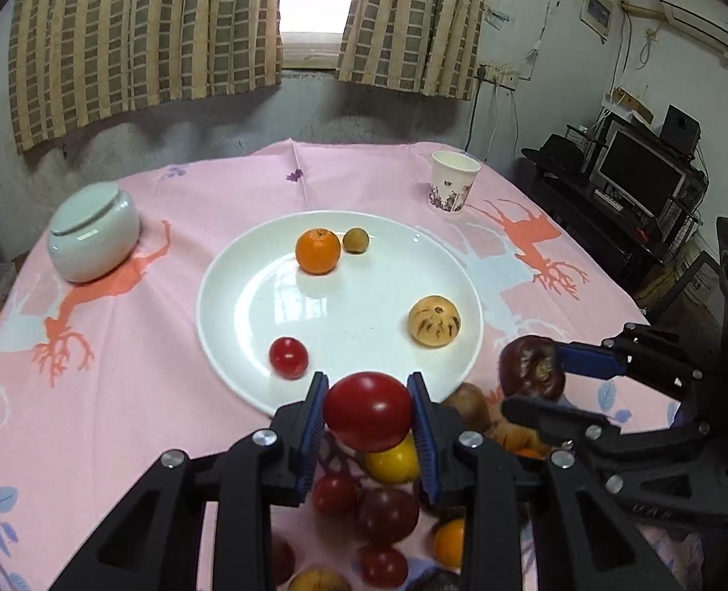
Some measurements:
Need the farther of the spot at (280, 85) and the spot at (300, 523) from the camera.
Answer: spot at (280, 85)
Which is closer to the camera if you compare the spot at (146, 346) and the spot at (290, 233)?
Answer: spot at (146, 346)
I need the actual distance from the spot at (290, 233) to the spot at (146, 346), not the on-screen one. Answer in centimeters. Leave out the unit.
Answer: 19.3
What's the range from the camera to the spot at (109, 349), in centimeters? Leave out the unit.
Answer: 21.7
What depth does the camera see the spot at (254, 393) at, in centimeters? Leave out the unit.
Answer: 19.6
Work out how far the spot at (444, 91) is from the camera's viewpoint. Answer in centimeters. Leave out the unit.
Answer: 79.9
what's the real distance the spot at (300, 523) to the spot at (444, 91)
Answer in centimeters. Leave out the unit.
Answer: 105.9
